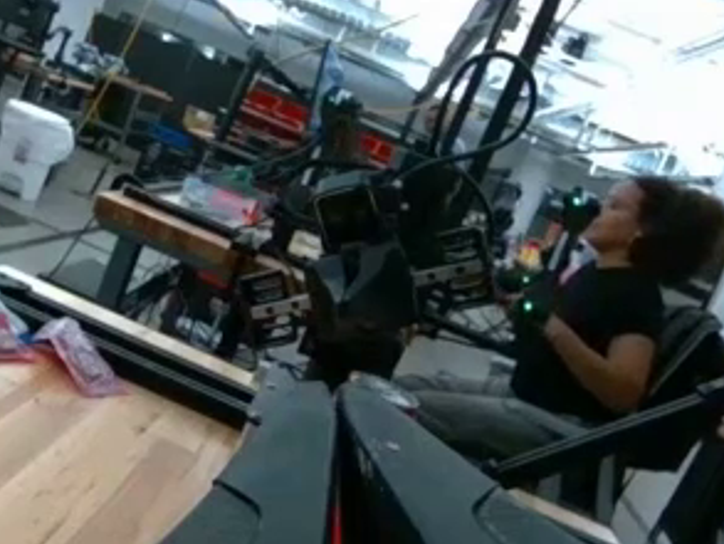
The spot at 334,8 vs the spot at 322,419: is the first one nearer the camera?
Nope
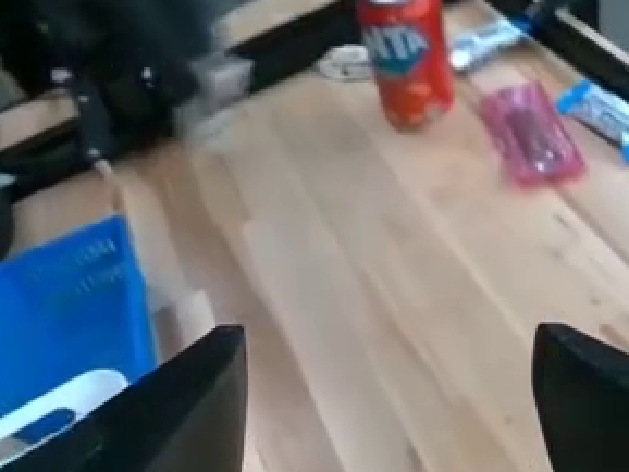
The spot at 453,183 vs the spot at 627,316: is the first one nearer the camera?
Nope
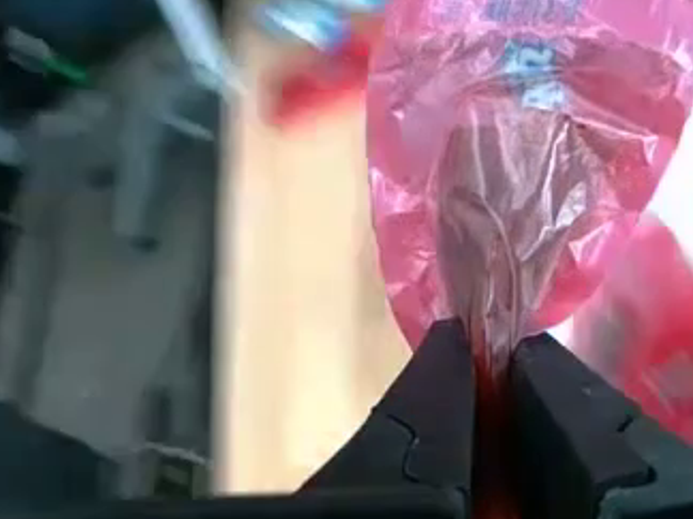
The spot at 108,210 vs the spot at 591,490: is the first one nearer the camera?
Nope
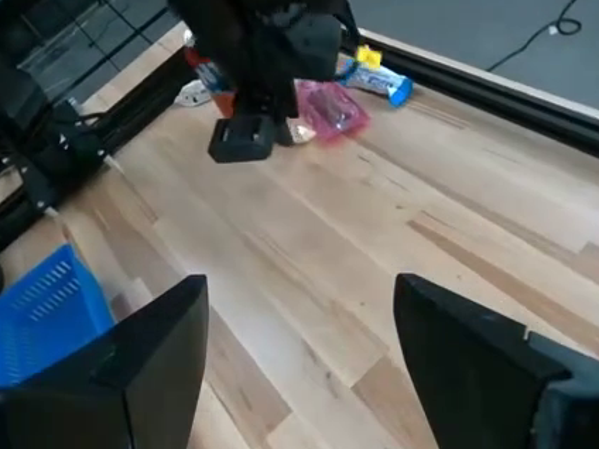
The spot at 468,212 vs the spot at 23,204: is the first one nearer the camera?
Yep
